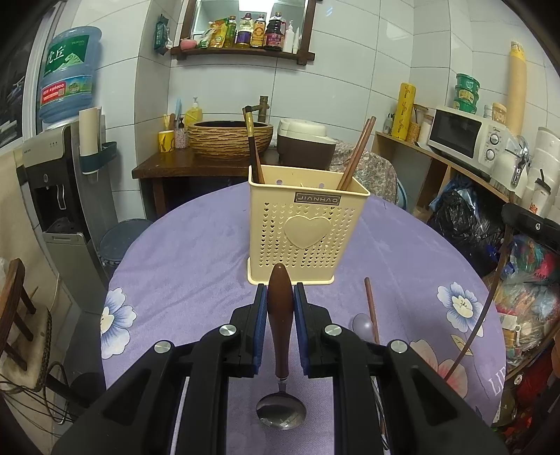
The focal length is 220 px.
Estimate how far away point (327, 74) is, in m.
0.95
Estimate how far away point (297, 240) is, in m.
0.26
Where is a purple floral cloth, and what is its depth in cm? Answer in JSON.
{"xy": [179, 281], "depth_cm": 28.1}
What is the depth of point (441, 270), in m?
0.37
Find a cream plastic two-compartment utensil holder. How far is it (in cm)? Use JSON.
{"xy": [304, 222], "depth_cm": 24.5}
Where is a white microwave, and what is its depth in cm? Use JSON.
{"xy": [448, 136], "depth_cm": 72.2}
